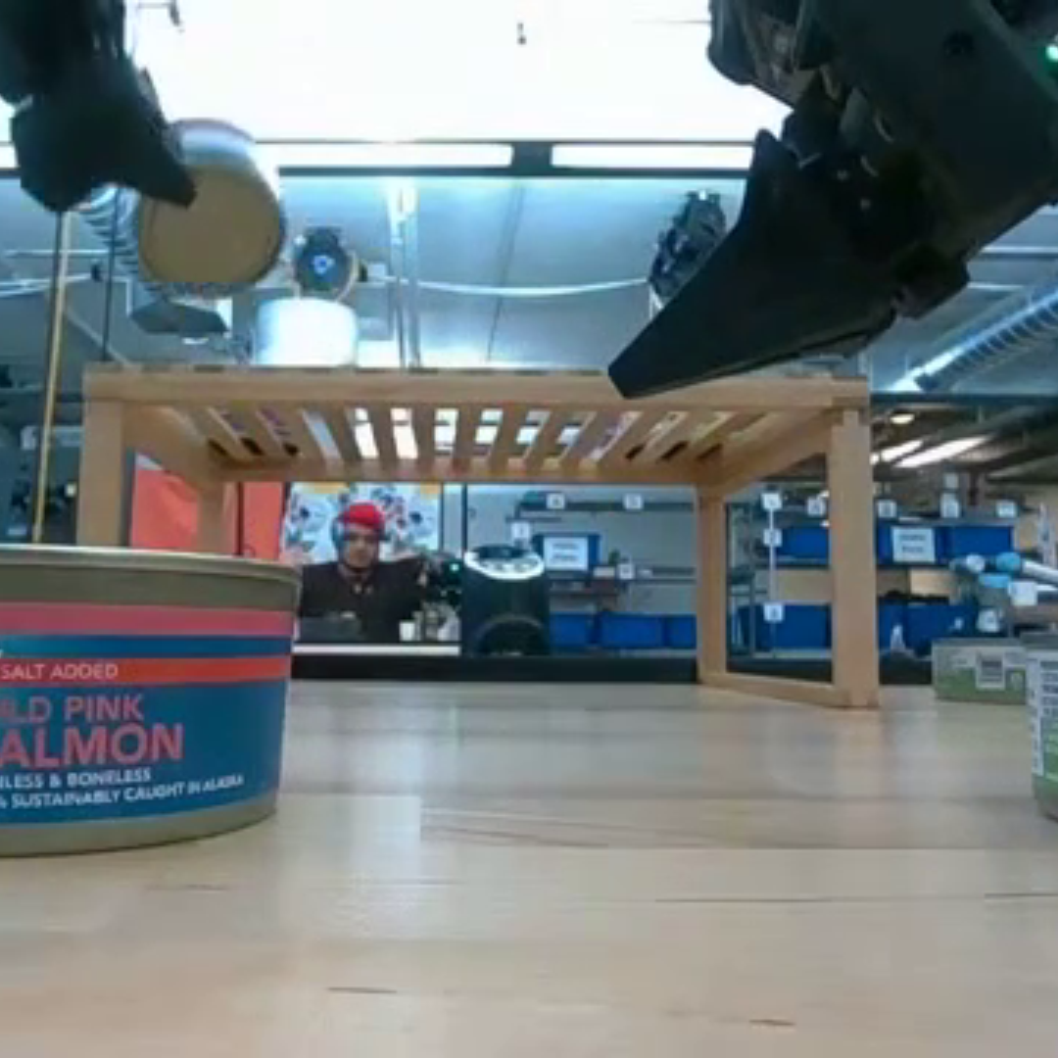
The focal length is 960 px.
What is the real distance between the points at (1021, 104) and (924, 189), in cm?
6.7
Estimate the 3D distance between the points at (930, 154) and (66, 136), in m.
0.303
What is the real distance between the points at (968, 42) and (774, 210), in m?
0.077
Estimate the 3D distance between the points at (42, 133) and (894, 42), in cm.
30.2
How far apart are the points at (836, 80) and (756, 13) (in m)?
0.031
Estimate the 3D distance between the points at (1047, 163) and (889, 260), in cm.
5.8
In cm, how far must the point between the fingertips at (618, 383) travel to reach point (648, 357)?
1.4
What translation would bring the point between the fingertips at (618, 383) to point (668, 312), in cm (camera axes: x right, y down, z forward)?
1.2, -1.9, -1.5
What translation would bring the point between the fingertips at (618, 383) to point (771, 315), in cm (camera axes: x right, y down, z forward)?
3.7, -1.5, -2.9
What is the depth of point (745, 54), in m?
0.298
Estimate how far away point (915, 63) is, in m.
0.192
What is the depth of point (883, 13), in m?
0.194
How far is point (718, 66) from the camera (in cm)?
31.1
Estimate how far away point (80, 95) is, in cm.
36.6
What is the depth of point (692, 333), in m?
0.281
